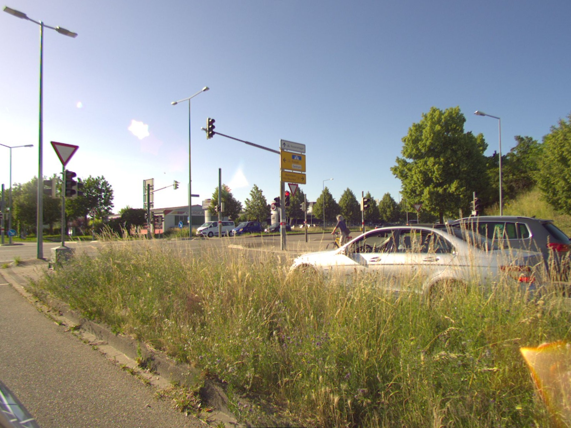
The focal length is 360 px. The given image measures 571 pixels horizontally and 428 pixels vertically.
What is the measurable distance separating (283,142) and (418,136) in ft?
72.2

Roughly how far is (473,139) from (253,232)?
2418 cm

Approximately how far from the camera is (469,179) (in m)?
33.3

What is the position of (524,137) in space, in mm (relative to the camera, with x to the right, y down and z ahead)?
(30720, -9563, 46164)

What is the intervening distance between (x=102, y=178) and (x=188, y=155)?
136 ft

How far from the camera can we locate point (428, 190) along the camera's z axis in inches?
1284

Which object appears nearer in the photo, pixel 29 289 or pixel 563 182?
pixel 29 289

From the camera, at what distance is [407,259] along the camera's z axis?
222 inches

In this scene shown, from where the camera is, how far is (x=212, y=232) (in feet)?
141

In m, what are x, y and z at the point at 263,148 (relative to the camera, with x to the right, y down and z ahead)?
(-1.16, -3.36, 18.67)

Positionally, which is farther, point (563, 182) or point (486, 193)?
point (486, 193)

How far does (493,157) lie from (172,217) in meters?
53.4

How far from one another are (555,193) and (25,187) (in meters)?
64.5

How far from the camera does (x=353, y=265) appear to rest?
20.6ft

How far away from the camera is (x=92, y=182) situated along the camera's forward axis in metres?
63.0

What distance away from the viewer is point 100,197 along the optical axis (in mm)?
61415

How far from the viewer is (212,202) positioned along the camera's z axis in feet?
195

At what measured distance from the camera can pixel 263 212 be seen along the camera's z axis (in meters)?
65.6

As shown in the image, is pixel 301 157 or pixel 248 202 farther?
pixel 248 202

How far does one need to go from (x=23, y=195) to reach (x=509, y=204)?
6383cm

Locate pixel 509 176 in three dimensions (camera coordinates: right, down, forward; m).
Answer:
(19.19, -3.14, 30.76)

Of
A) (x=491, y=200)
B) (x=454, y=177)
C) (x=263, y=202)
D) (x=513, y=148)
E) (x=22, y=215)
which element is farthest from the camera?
(x=263, y=202)

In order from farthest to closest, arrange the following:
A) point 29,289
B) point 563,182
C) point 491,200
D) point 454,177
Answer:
1. point 491,200
2. point 454,177
3. point 563,182
4. point 29,289
